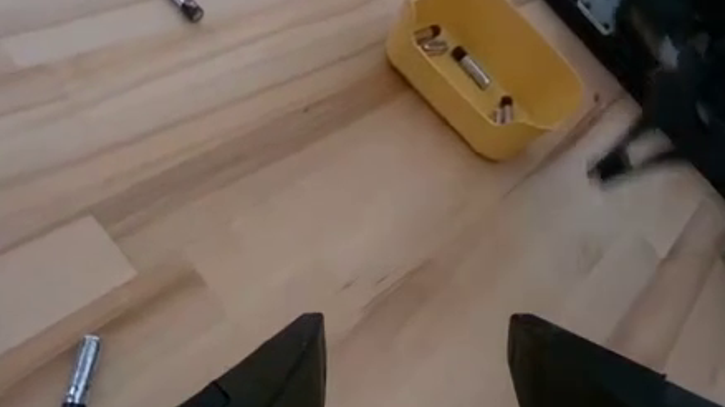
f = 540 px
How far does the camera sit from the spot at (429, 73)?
Roughly 41.9 centimetres.
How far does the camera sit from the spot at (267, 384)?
Roughly 7.2 centimetres.
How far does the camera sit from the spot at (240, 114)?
Roughly 35.7 centimetres.
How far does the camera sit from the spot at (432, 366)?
Roughly 32.2 centimetres.
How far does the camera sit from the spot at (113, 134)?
Roughly 31.1 centimetres.
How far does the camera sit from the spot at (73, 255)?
Roughly 26.9 centimetres.
